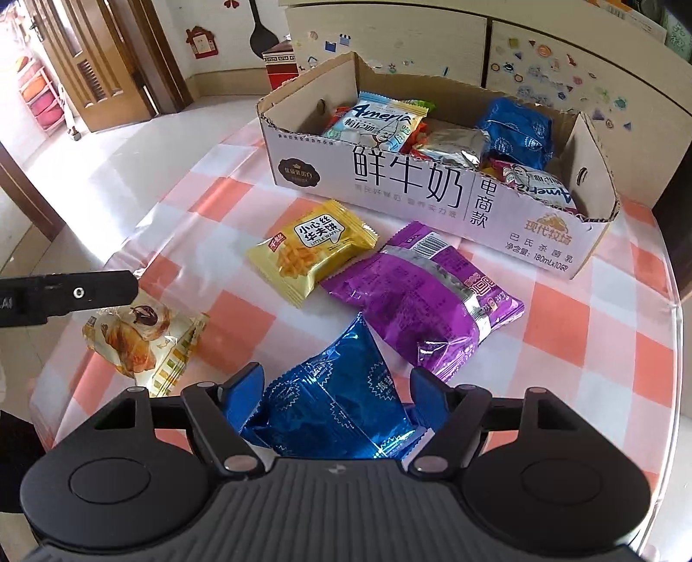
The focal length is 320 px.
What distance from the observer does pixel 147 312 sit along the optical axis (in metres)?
0.193

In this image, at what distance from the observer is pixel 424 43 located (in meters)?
0.272

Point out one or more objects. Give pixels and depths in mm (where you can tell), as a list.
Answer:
- purple packet (426,298): 183 mm
- blue foil packet (337,407): 115 mm
- orange-and-white checked cloth (596,328): 189 mm
- wooden door (100,65)
- sticker-covered cabinet (562,56)
- open cardboard milk box (414,185): 218 mm

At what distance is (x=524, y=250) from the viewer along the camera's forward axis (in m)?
0.212

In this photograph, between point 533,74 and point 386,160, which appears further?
point 533,74

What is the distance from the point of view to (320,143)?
0.226 metres

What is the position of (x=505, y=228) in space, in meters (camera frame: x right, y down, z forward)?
(0.121, -0.049, 0.206)

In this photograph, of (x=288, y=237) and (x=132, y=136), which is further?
(x=132, y=136)

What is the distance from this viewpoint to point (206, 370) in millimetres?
215

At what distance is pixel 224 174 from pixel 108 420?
317 millimetres

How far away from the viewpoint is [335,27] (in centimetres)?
30.0

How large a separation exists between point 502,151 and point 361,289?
0.198 meters

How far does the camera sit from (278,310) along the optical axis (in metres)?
0.231

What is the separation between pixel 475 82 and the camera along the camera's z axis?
283 millimetres

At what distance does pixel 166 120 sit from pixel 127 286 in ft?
4.464

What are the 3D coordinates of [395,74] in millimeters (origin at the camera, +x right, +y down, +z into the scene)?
(69, -266, 316)

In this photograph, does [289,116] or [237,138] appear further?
[237,138]

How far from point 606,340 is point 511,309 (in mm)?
99
